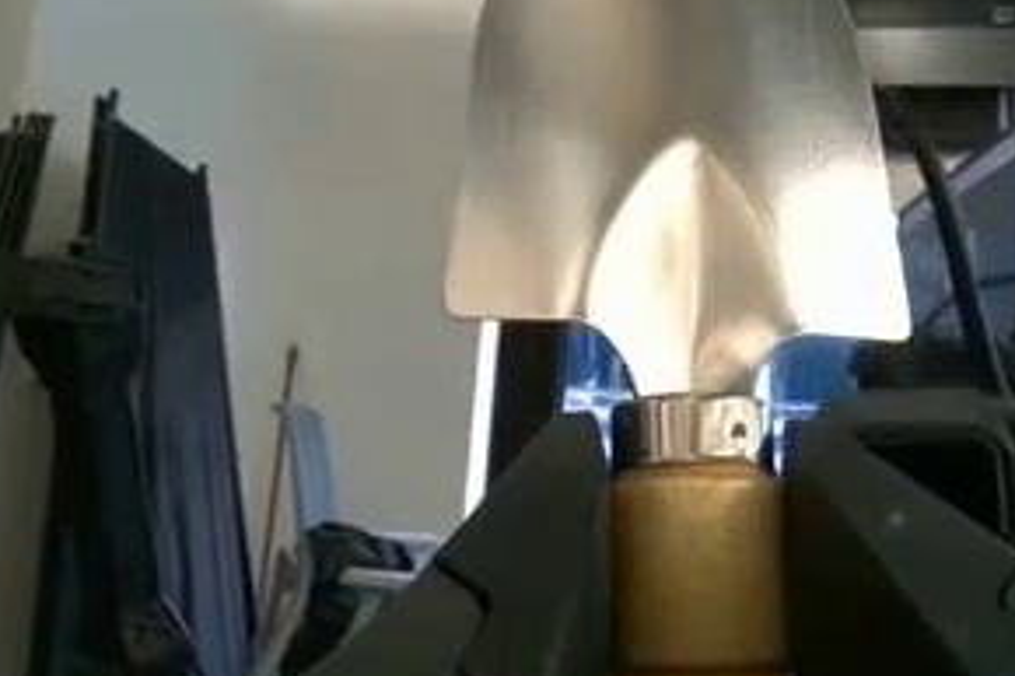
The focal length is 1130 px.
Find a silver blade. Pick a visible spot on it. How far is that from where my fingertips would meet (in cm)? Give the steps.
Where the fingertips would meet: at (709, 456), depth ≈ 10.9 cm
Silver blade: at (673, 215), depth ≈ 10.3 cm
Ahead = object depth − fingertip depth = 10.3 − 10.9 = -0.6 cm
Right of the fingertips ≈ -0.4 cm
Down from the fingertips ≈ -2.3 cm
Distance = √(ahead² + right² + down²) = √((-0.6)² + (-0.4)² + (-2.3)²) = 2.4 cm
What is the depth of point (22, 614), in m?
2.711
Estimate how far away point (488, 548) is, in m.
0.077
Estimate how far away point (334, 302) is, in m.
3.548
